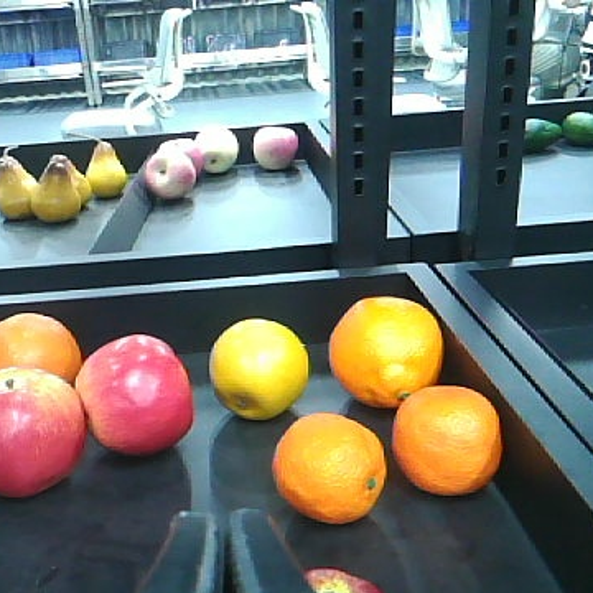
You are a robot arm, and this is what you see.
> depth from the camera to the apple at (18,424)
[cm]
57.7 cm
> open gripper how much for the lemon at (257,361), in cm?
8.1 cm
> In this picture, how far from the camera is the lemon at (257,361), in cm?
65.5 cm
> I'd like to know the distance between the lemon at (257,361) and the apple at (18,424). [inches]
7.6 in
